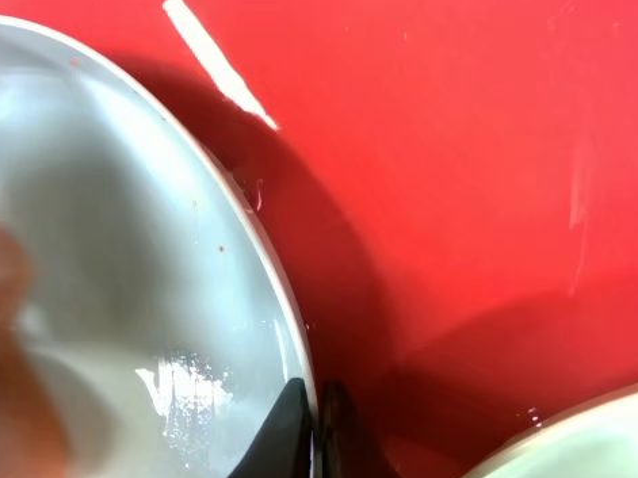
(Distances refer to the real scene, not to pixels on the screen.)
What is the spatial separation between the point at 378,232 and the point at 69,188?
86mm

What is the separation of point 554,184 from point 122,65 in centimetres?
10.3

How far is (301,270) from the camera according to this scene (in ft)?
0.332

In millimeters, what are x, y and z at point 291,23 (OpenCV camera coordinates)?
(-6, -46, 94)

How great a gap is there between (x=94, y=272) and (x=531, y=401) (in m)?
0.113

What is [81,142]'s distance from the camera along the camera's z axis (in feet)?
0.378

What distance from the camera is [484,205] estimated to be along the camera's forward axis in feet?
0.282

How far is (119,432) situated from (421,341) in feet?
0.294

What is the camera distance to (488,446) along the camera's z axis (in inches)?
3.59

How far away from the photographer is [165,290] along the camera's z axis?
112mm

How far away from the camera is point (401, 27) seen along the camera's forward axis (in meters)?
0.086

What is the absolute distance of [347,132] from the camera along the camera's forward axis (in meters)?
0.093

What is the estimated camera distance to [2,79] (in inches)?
4.75

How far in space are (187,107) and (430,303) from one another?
0.237 feet

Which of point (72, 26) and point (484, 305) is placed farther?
point (72, 26)

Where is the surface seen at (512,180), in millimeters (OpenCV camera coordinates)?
(37, -11, 84)

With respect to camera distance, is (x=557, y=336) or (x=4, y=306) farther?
(x=4, y=306)

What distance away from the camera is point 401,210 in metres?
0.091

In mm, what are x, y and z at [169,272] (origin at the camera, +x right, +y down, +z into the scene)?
(-38, 9, 111)

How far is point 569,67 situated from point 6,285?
15.2cm
